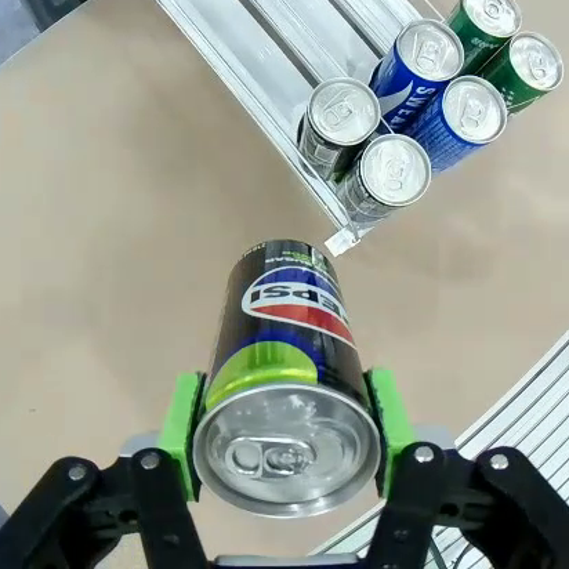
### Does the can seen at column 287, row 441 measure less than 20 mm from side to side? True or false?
false

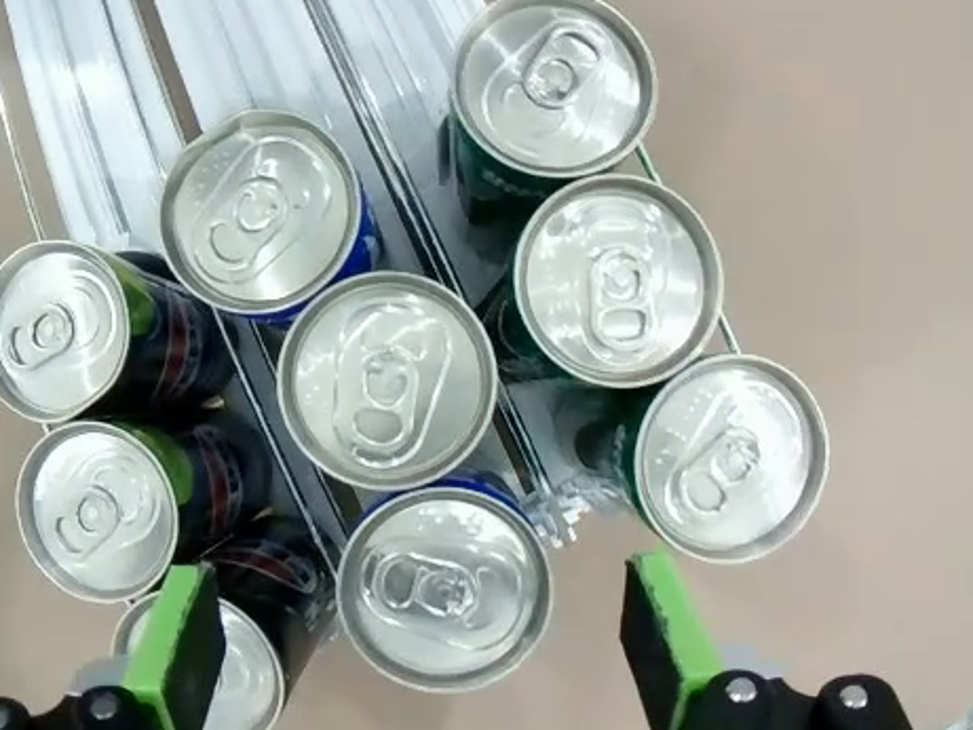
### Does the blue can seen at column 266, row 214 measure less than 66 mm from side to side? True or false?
true

